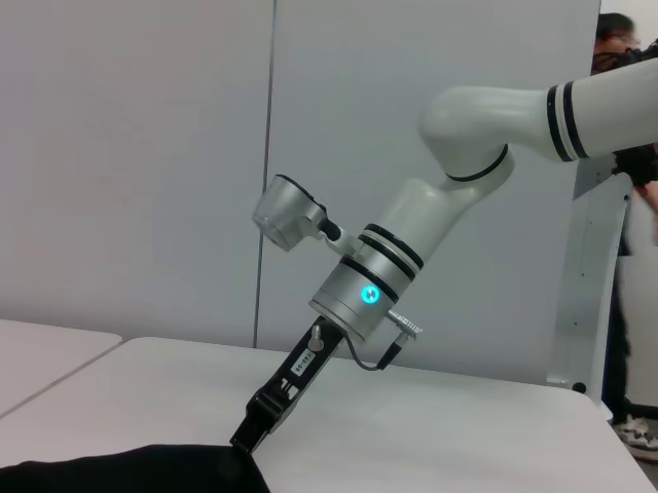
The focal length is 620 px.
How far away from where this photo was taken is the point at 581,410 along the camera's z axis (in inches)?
27.39

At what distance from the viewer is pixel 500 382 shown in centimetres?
76.5

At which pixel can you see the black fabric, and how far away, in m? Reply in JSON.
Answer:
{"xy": [134, 470], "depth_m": 0.477}

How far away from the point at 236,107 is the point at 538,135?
444 mm

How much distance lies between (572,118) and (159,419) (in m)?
0.438

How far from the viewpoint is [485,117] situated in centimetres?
46.8

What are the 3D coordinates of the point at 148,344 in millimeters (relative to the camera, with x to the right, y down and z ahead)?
(-221, 121, 804)

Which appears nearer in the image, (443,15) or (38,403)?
(38,403)

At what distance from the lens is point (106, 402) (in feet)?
2.039

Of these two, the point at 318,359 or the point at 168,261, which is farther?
the point at 168,261

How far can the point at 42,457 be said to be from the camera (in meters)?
0.508

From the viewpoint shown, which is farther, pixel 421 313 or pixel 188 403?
pixel 421 313

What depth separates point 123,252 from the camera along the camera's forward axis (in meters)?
0.844

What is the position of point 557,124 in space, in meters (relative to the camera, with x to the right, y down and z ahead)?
(0.166, -0.088, 0.445)

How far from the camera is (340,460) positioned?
53.9 cm

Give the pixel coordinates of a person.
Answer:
(614, 340)

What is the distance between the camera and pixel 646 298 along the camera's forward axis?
2341 millimetres

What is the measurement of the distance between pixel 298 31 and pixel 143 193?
0.290 m

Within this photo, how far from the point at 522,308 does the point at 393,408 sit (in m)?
0.243
